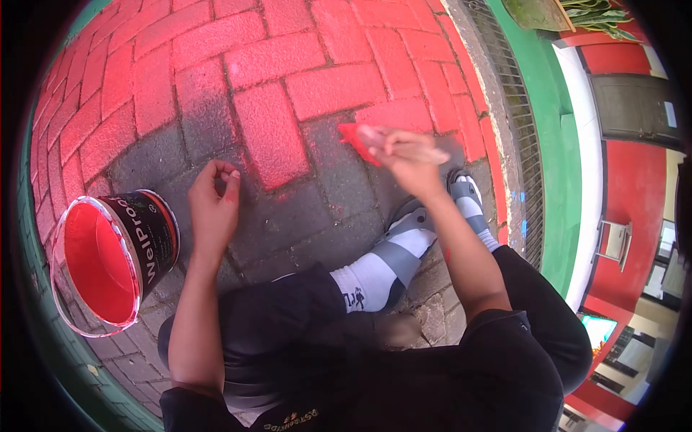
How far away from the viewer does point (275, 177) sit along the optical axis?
37.4 centimetres

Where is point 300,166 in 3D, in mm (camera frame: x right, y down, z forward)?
(-98, -87, 392)

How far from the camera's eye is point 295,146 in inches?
15.04

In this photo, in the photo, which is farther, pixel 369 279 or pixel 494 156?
pixel 494 156

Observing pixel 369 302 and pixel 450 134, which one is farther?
pixel 450 134

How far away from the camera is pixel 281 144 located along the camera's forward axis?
1.223 ft

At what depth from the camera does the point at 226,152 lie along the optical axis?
13.20 inches

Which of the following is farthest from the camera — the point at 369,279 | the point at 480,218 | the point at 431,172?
the point at 480,218

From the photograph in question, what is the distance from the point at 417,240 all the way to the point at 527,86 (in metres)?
1.025

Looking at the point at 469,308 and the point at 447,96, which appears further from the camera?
the point at 447,96

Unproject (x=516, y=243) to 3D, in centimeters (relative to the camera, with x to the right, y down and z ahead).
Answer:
(69.4, 12.3, 76.1)

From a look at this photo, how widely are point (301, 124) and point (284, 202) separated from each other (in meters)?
0.149

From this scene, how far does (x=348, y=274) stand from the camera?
15.20 inches

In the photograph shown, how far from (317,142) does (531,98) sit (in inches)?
41.58

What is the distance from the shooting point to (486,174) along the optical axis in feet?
1.962

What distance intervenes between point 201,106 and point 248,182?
7.02 inches

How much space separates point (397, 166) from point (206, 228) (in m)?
0.278

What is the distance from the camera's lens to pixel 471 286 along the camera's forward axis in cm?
31.9

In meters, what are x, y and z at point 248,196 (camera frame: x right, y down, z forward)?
(-0.190, -0.033, 0.365)

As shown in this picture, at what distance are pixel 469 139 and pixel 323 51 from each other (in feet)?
1.495

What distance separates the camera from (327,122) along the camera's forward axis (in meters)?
0.402

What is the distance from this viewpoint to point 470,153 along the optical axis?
1.846 feet

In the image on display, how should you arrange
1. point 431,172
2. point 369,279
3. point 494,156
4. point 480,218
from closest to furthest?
point 431,172
point 369,279
point 480,218
point 494,156
